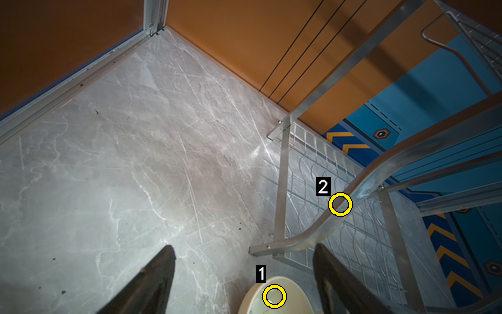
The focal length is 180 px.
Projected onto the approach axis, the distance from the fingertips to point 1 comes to 3.3 in.
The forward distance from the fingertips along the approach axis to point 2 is 3.1 in.
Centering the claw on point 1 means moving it 1.7 in to the right and 8.3 in down.
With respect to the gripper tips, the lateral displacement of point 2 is 3.9 in to the right.
